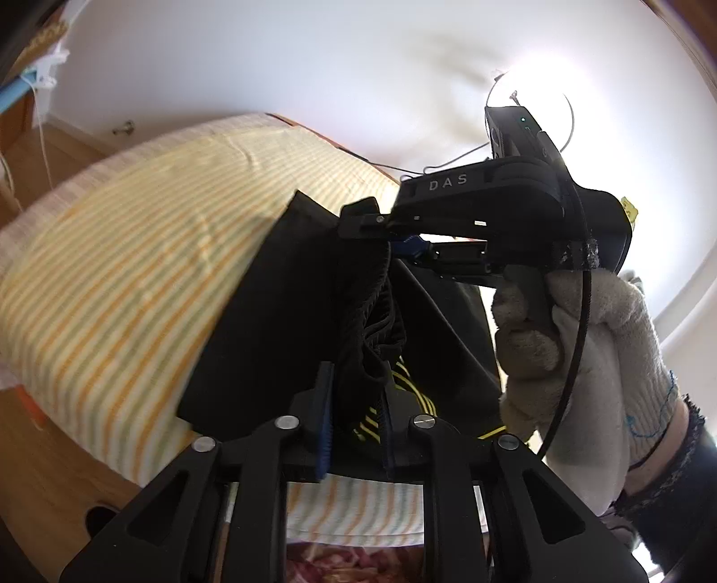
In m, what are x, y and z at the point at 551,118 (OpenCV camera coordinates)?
(0.425, -0.384, 0.384)

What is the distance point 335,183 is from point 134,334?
30.6cm

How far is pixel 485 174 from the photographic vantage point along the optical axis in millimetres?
84

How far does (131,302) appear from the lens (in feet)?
0.387

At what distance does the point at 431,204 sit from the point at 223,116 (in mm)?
668

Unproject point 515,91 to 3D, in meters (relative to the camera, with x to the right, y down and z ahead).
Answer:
(0.324, -0.412, 0.368)

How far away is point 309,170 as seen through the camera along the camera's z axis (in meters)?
0.335

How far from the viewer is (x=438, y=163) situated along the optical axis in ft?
1.837

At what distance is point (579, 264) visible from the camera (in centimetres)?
7.4

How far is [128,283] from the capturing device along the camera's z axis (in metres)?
0.123

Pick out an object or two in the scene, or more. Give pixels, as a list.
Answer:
- striped bed (112,250)
- black pants (278,314)
- gathered elastic waistband (381,332)

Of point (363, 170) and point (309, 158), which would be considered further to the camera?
point (363, 170)

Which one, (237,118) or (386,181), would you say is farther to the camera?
(386,181)

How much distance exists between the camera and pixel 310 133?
1.539ft

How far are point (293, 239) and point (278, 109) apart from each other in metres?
0.503

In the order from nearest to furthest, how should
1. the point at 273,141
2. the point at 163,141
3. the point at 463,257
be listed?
the point at 463,257 → the point at 163,141 → the point at 273,141

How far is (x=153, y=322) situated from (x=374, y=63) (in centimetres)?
59.7

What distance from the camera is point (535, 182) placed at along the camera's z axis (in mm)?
70
